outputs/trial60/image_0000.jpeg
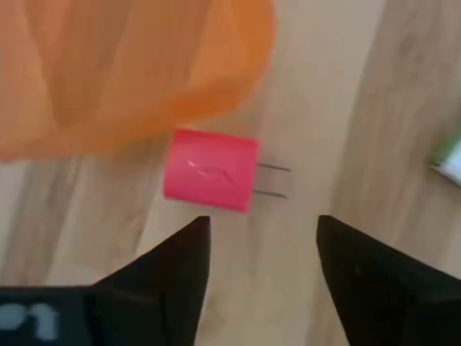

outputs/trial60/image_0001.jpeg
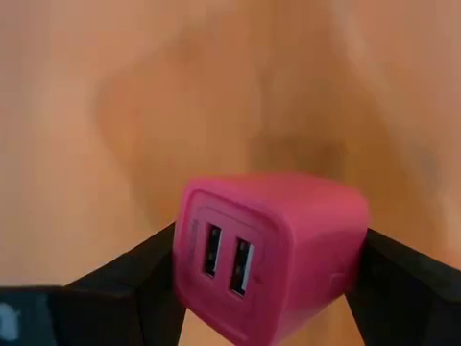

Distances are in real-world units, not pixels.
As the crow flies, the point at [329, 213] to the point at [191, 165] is 7.0 centimeters.
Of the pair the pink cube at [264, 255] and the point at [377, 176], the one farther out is the point at [377, 176].
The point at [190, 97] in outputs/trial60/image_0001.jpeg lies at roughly 12.8 centimeters from the camera.
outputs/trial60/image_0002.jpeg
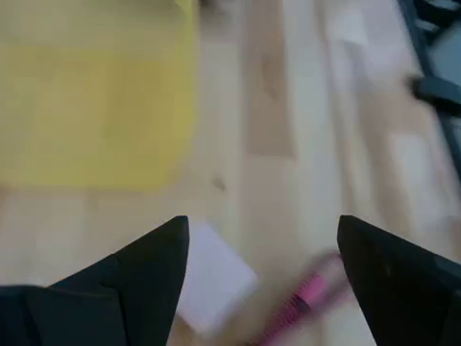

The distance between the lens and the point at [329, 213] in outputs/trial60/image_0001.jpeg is 7.6 centimeters.
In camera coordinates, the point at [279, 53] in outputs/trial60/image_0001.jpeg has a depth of 12.4 centimeters.
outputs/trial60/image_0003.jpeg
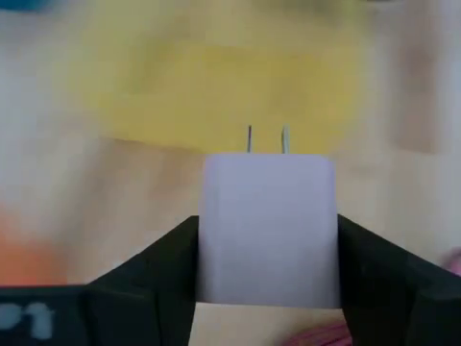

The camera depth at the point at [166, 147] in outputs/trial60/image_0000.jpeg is 16.9 centimeters.
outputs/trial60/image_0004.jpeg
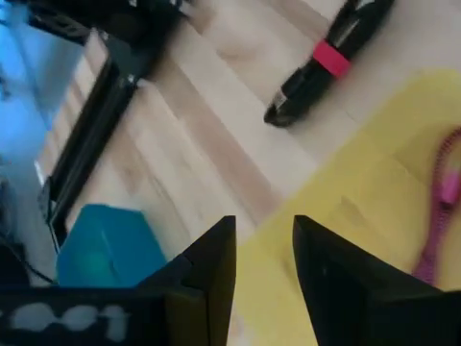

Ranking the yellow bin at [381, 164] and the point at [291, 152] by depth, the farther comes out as the point at [291, 152].
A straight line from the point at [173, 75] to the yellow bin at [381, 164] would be 27.0 centimeters long.
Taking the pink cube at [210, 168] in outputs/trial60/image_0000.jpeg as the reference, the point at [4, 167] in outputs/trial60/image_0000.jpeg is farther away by 4.5 centimeters.
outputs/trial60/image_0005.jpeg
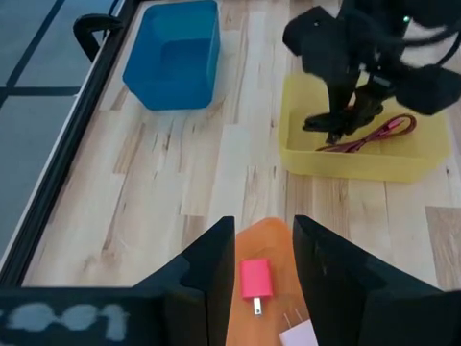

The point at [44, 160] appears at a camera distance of 162.8 centimeters.
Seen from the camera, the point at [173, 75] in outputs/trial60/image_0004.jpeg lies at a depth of 38.8 centimeters.
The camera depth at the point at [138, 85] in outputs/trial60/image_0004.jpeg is 43.2 centimeters.
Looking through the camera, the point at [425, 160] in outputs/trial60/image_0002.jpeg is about 25.3 centimeters away.
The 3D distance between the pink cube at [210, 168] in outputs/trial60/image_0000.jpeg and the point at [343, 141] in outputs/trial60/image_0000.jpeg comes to 7.4 centimeters.
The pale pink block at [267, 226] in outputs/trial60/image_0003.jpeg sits 8.8 centimeters from the camera.
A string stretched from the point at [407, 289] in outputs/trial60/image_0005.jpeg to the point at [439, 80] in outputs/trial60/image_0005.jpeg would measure 26.8 centimeters.
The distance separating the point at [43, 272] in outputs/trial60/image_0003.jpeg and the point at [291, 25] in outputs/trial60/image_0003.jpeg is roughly 28.6 centimeters.
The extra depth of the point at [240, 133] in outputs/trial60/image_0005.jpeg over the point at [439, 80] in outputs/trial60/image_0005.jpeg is 20.2 centimeters.
